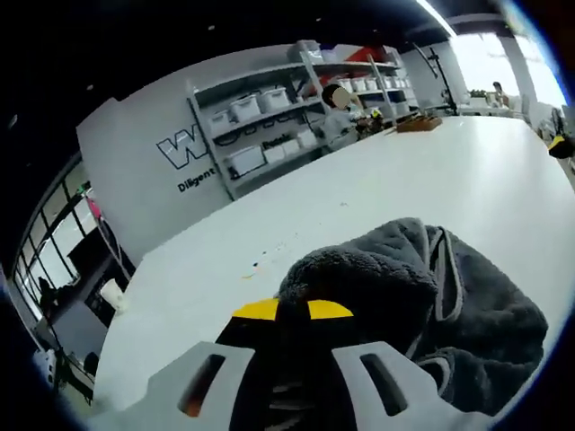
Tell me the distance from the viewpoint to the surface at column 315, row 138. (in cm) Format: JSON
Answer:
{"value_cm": 245.1}
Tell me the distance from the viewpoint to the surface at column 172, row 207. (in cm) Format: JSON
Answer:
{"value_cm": 207.8}
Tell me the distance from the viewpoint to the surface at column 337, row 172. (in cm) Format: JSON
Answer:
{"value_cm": 65.5}
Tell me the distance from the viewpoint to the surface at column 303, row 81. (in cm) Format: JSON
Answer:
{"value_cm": 247.8}
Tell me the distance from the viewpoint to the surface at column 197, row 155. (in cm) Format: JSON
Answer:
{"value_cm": 214.0}
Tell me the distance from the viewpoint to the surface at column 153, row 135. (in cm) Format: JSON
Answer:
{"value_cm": 178.5}
